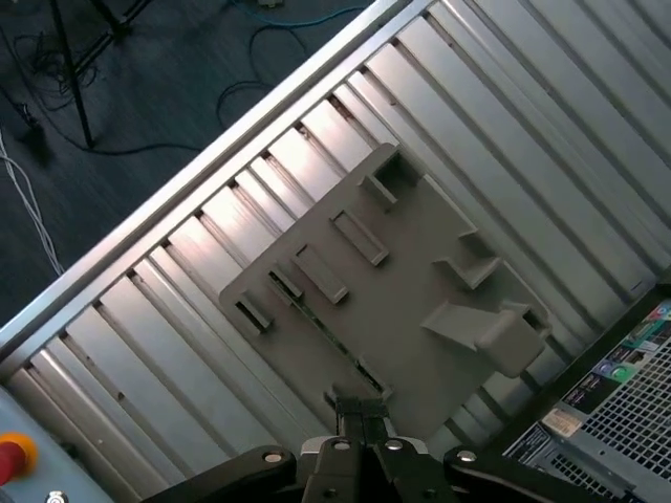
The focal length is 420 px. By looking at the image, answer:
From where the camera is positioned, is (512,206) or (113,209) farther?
(113,209)

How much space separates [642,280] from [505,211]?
0.14 meters

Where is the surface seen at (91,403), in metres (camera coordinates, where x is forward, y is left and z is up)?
(0.362, 0.213, -0.129)

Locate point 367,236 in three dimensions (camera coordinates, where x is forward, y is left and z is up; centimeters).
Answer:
(35.6, -2.9, 1.8)

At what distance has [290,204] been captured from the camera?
1.223 ft

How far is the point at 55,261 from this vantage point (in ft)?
3.83

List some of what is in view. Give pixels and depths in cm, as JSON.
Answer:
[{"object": "slatted table", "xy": [158, 347], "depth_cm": 36.5}]

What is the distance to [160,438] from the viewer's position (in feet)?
1.18

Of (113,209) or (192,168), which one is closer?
(192,168)

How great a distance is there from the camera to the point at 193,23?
3.937 ft

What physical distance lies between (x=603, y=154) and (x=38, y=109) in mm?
1396

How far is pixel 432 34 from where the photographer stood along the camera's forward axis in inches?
15.06

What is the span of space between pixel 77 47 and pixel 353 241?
4.077ft

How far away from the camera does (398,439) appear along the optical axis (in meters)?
0.12

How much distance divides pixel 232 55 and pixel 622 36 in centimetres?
106.6

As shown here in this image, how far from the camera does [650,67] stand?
38.7cm

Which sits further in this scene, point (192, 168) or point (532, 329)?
point (192, 168)

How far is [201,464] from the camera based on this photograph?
36.0 centimetres
